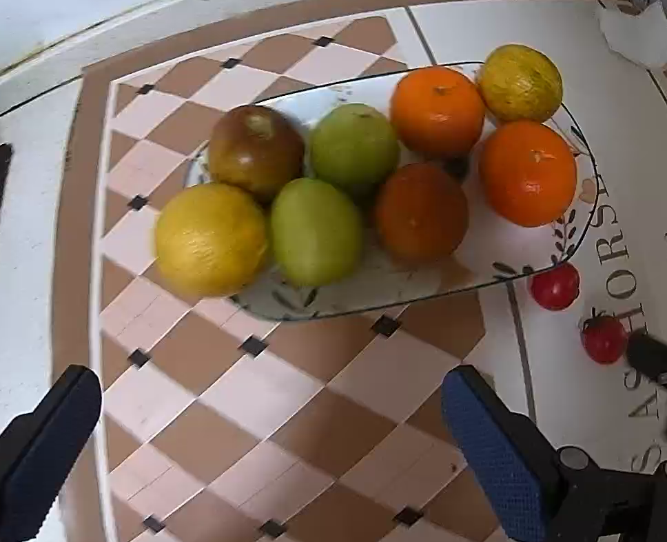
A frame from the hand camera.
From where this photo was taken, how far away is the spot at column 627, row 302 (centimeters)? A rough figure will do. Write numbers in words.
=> Twenty-four centimetres.
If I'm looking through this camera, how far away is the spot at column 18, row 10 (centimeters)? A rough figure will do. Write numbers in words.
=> Twenty-six centimetres.
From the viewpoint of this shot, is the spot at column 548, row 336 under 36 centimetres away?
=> Yes.
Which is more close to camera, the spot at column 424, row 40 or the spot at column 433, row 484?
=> The spot at column 433, row 484.
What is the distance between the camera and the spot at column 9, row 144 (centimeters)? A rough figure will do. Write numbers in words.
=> Thirty-four centimetres.
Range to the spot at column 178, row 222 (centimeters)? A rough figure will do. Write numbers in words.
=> Twenty centimetres.
